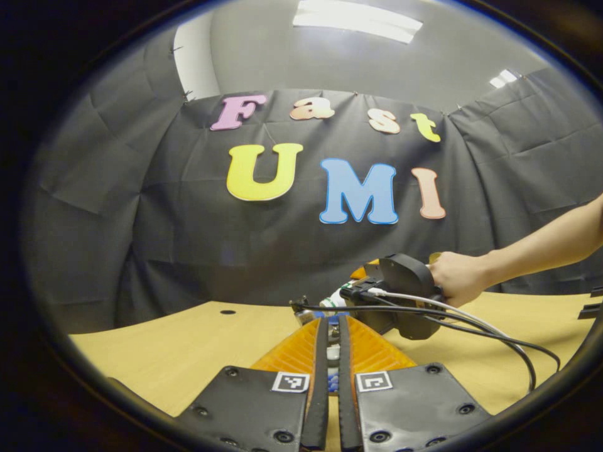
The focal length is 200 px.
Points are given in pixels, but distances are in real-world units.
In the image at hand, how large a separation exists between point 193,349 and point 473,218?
4.169 ft

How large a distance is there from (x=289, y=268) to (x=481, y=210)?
1028 mm

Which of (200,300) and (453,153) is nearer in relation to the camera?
(200,300)

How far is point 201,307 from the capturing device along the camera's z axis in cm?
67.8

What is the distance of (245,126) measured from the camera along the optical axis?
3.066 ft

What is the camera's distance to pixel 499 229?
0.637m

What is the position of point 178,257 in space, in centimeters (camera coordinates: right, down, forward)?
(-56.3, 15.0, 78.2)

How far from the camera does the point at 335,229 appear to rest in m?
0.826

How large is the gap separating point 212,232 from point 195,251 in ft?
0.419

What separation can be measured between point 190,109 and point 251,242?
43.71 inches

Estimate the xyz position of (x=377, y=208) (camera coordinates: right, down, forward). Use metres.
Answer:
(0.331, -0.091, 0.840)

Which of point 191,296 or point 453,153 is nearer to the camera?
point 191,296

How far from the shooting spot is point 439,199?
85.1cm

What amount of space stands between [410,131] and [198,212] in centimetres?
122.8

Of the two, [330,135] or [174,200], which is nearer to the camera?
[174,200]

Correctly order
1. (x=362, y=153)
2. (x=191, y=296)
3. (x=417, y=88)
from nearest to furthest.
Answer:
(x=191, y=296) < (x=362, y=153) < (x=417, y=88)

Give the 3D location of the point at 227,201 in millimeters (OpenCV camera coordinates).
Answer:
(-323, -121, 834)

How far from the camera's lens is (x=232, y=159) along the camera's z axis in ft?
2.878

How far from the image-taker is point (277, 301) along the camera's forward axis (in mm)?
794

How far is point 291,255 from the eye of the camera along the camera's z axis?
814mm

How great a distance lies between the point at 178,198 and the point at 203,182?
0.477 feet

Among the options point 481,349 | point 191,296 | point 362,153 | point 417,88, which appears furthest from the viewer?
point 417,88

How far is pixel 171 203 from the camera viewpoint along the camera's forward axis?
0.807 metres
